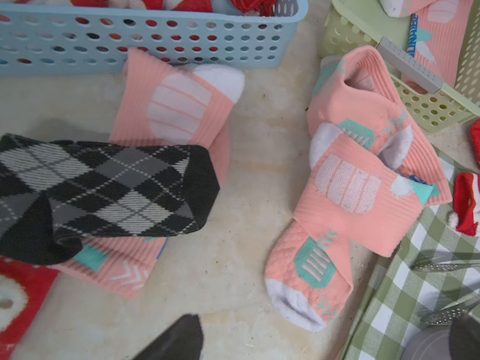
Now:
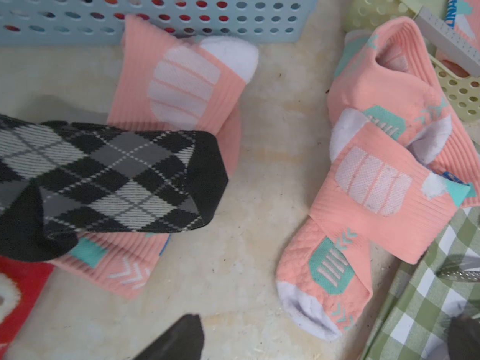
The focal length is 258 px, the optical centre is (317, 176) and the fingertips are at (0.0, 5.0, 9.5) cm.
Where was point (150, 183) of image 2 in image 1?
[149, 191]
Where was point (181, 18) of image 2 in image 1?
[176, 50]
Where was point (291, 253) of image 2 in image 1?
[277, 253]
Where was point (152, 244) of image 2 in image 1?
[149, 248]
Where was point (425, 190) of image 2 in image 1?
[394, 191]
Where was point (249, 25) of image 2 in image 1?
[235, 54]
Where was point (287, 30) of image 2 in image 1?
[269, 57]
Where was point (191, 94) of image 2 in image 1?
[185, 113]
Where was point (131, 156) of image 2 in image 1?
[132, 169]
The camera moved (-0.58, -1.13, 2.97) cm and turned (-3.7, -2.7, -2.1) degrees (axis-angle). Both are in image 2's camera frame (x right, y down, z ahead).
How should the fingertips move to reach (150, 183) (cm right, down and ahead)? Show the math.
In image 1: (149, 191)
Lens distortion: small
With the camera's turn undone = (149, 191) rotated by (3.7, 2.7, 2.1) degrees = (166, 168)
Parallax in x = 166 - 150 = 16 px
Pixels from centre = 166 - 317 = -151 px
Depth = (focal length * move right - pixels from centre * move ahead) / parallax = (258 * (-0.58) - (-151) * 2.97) / 16 = (-149.64 - (-448.47)) / 16 = 298.83 / 16 = 18.7 cm
Right of the camera = (x - centre x) * depth / focal length = (150 - 317) * 18.7 / 258 = -12.1 cm
Down from the camera = (y - centre y) * depth / focal length = (183 - 176) * 18.7 / 258 = 0.5 cm
From the fingertips = (right, down, depth) - fingertips = (-12.1, 0.5, 18.7) - (0.0, 5.0, 9.5) = (-12.1, -4.5, 9.2) cm
Between the fingers? no
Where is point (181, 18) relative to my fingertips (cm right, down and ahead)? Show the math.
In image 1: (176, 50)
Lens distortion: small
With the camera's turn undone = (176, 50) rotated by (3.7, 2.7, 2.1) degrees = (192, 27)
Parallax in x = 192 - 181 = 11 px
Pixels from centre = 192 - 317 = -125 px
Depth = (focal length * move right - pixels from centre * move ahead) / parallax = (258 * (-0.58) - (-125) * 2.97) / 11 = (-149.64 - (-371.25)) / 11 = 221.61 / 11 = 20.1 cm
Right of the camera ~ -10.7 cm
Down from the camera ~ -11.5 cm
From the fingertips = (right, down, depth) - fingertips = (-10.7, -11.5, 20.1) - (0.0, 5.0, 9.5) = (-10.7, -16.5, 10.6) cm
Between the fingers? no
